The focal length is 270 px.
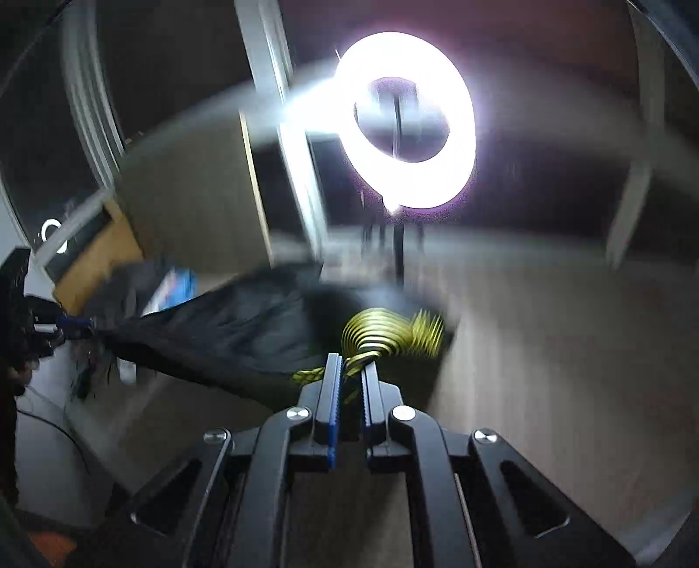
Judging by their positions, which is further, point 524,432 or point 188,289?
point 188,289

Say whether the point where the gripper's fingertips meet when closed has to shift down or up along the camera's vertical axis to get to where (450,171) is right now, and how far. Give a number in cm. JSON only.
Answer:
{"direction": "up", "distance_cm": 21.6}

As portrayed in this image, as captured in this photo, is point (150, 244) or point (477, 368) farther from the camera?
point (150, 244)

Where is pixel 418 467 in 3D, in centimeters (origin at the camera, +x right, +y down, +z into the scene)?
(1.7, 4.5, 5.7)

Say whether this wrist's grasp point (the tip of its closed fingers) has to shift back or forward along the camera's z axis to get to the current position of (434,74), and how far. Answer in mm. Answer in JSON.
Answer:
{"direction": "forward", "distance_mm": 126}

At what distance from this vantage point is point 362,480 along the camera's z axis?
325 millimetres

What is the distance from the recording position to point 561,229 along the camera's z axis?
56.2cm

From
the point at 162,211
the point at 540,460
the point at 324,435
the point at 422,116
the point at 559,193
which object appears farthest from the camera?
the point at 162,211

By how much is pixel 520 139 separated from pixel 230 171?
655mm

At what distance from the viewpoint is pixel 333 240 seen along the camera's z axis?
72.4cm

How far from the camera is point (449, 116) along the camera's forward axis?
0.944 ft

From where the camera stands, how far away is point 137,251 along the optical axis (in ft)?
2.396

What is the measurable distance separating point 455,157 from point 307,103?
1.035 ft

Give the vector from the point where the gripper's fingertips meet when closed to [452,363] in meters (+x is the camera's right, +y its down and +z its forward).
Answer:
(0.172, 0.088, 0.303)

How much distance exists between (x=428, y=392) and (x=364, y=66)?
0.528m

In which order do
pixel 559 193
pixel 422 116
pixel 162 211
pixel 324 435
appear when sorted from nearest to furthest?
pixel 324 435 → pixel 422 116 → pixel 559 193 → pixel 162 211

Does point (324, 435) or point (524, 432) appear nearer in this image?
point (324, 435)

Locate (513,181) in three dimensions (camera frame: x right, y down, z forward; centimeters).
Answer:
(38.0, -25.7, 51.8)

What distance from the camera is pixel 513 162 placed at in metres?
0.481

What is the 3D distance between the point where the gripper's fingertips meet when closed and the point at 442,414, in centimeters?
32.3

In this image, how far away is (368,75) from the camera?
1.193 ft

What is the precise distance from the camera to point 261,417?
1.359ft

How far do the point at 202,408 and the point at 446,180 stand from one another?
23.61 inches

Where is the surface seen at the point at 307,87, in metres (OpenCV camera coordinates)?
(-0.090, -0.418, 0.434)

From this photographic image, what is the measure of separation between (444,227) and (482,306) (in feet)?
0.848

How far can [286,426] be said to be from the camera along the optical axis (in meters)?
0.073

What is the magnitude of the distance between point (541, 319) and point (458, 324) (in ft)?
0.609
